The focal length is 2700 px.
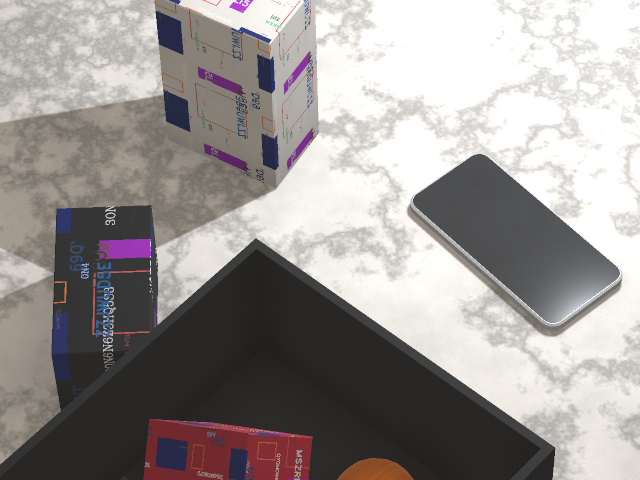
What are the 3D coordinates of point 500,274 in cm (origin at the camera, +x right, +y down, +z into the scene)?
(13.1, 2.5, 195.3)

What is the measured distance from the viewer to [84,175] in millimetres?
2027

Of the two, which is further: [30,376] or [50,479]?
[30,376]

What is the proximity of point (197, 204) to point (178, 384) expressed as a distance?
8.00 inches

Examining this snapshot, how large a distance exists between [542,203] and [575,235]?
0.124 feet

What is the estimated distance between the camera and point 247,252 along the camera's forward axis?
1828mm

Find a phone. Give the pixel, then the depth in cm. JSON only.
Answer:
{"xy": [516, 241], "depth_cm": 197.1}

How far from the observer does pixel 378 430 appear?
1874 millimetres

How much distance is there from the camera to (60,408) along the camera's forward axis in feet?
6.202

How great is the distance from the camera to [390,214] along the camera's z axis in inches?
78.70

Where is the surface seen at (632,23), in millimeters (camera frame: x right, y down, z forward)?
(245, -169, 2111)

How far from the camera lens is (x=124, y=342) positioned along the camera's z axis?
1.844 metres

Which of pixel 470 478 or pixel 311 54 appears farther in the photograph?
pixel 311 54

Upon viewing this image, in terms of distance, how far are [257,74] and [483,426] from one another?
1.067 feet

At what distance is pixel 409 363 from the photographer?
177.9cm

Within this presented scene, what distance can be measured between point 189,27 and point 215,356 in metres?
0.240

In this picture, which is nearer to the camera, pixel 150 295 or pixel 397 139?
pixel 150 295

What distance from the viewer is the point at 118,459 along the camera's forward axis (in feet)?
6.032
